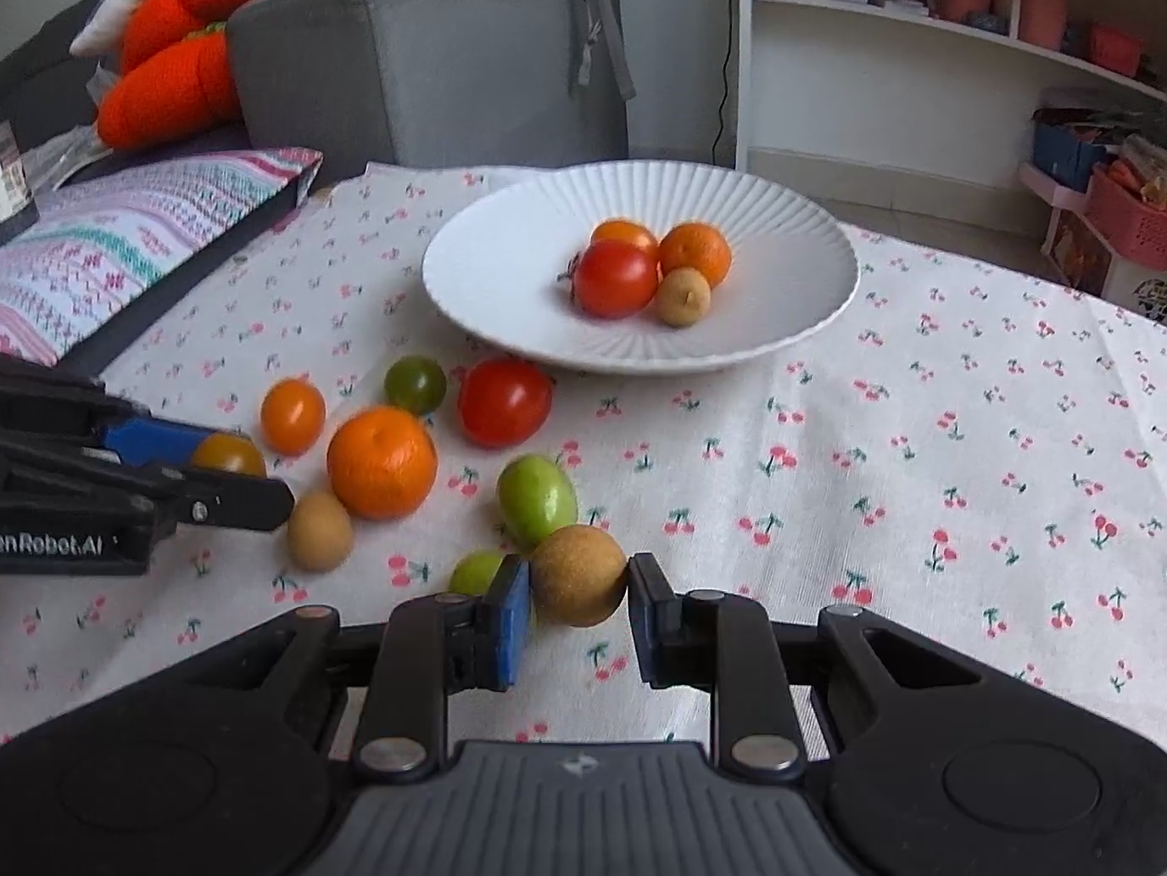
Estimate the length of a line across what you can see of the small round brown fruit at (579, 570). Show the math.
Real size ≈ 2.3 cm
Endpoints: (574, 525), (586, 627)
Size in the image = √((586 - 574)² + (627 - 525)²) = 103 px
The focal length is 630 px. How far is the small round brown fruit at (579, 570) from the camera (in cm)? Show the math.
Distance = focal length × real size / size in the image = 630 × 2.3 / 103 = 14.1 cm
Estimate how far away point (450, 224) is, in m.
0.319
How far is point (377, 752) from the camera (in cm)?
5.6
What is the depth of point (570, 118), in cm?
84.2
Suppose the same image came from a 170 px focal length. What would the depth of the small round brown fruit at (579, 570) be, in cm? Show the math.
Distance = focal length × real size / size in the image = 170 × 2.3 / 103 = 3.8 cm
